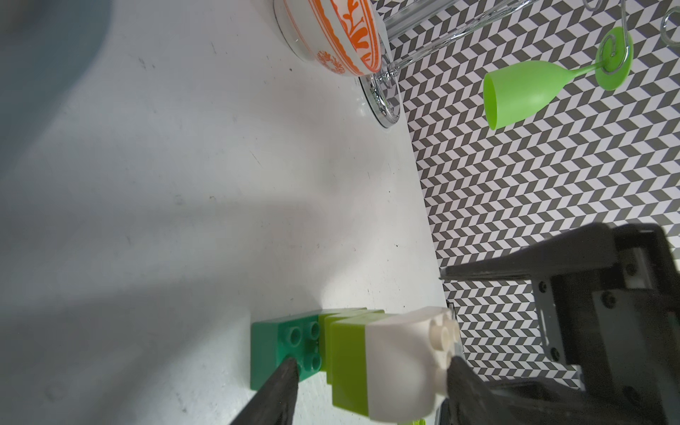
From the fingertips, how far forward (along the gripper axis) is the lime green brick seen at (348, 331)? 0.6 inches
